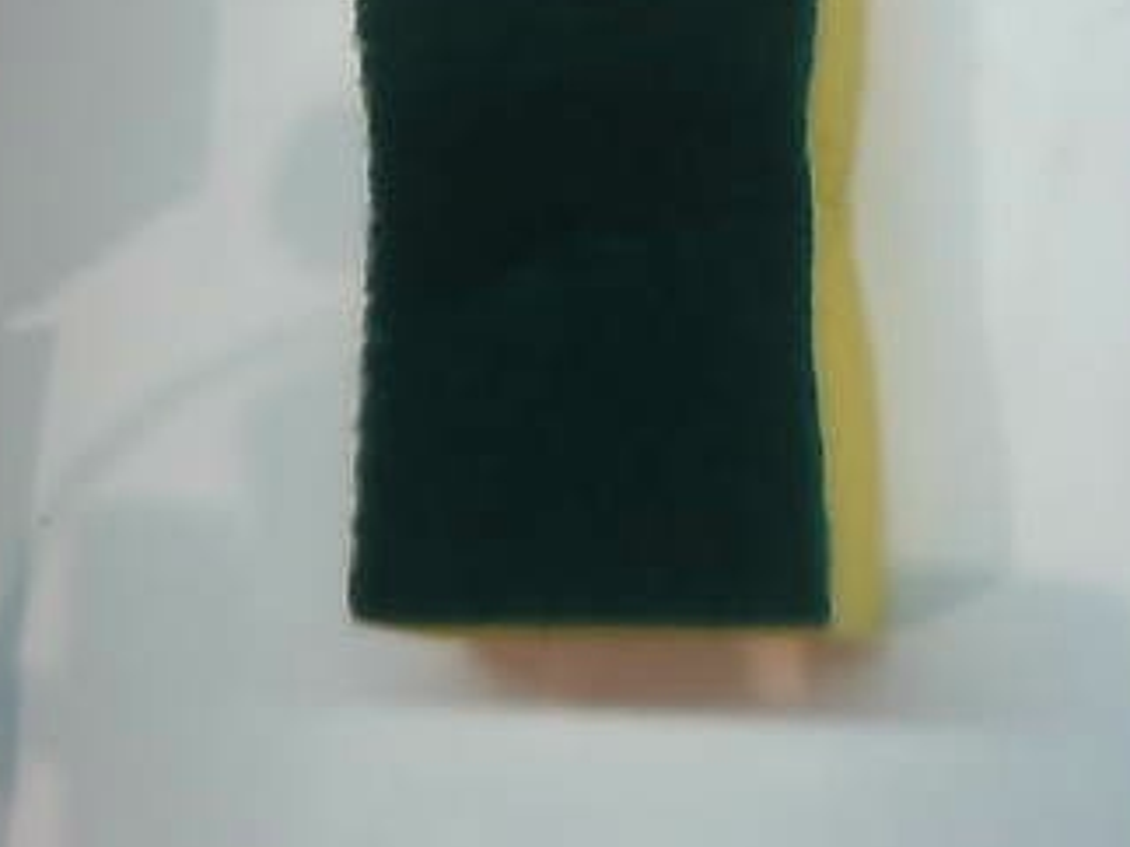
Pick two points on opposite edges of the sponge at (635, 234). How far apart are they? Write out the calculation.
True size: about 6.8 cm
Edges: (374, 236), (849, 234)
Size in pixels = sqrt((849 - 374)^2 + (236 - 234)^2) = 475 px
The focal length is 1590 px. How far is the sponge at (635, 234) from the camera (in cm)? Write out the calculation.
Depth = focal length * true size / size in pixels = 1590 * 6.8 / 475 = 22.8 cm
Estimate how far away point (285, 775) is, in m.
0.262
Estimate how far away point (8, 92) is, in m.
0.303
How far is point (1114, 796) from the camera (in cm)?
20.6
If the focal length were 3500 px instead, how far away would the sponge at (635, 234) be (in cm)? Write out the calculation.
Depth = focal length * true size / size in pixels = 3500 * 6.8 / 475 = 50.1 cm
